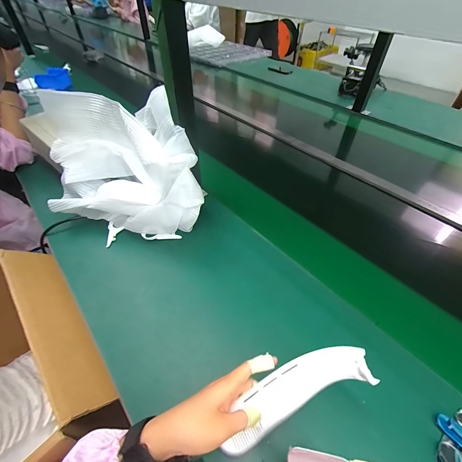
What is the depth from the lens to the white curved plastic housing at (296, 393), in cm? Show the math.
Opposite edges: (220, 447), (369, 370)
Real size parallel to the image plane ≈ 20.9 cm
Size in the image = sqrt((369 - 220)^2 + (447 - 370)^2) = 168 px
Focal length ≈ 250 px
Depth = focal length * real size / size in the image = 250 * 20.9 / 168 = 31.1 cm
